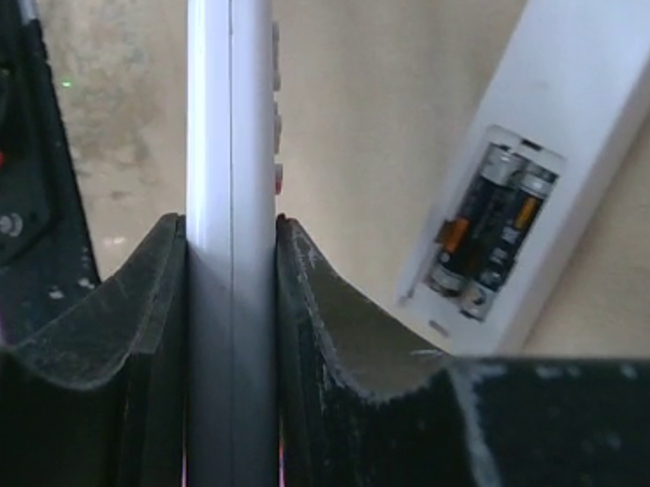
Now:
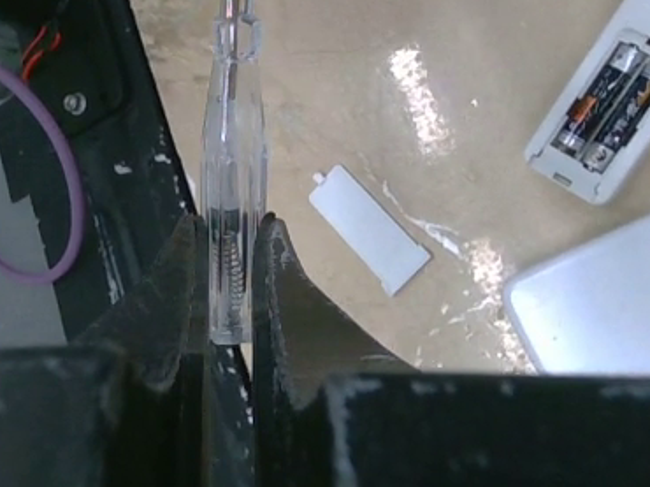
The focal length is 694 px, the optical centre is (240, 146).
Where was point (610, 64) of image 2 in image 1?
[480, 174]
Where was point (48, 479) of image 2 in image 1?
on the gripper
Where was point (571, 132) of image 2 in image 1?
[444, 266]
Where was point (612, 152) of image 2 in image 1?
[491, 292]
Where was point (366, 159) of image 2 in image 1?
hidden
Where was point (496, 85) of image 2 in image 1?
[382, 197]
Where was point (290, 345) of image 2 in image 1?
on the gripper
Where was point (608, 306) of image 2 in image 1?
out of view
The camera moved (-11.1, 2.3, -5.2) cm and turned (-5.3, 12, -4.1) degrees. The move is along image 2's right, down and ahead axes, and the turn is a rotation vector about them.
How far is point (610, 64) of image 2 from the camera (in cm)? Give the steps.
Same point in image 1: (480, 174)
Lens distortion: small
Corrected for the turn = (480, 174) rotated by (5.3, -12, 4.1) degrees = (326, 121)
Shift in x = 326 - 610 = -284 px
Pixels from centre = 326 - 240 = 86 px
Depth = (focal length × move right - pixels from centre × move ahead) / shift = (694 × (-11.1) - 86 × (-5.2)) / (-284) = (-7703.4 - (-447.2)) / (-284) = -7256.2 / (-284) = 25.6 cm
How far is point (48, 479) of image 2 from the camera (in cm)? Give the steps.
Same point in image 1: it moves with the camera, so can't triangulate
Depth ≈ 3.0 cm
